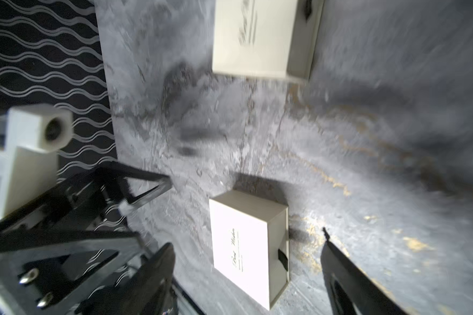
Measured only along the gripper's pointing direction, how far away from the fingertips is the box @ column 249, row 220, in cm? 5.8 centimeters
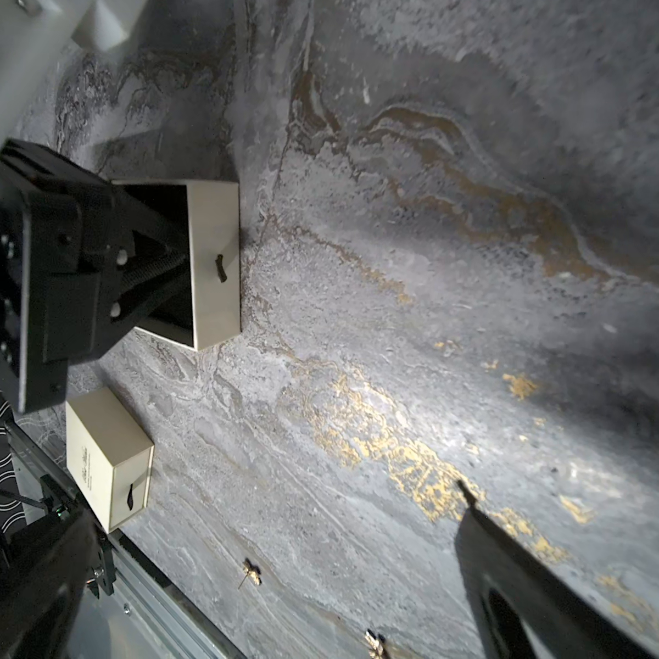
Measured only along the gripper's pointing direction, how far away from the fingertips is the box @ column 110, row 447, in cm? 15.2 centimeters
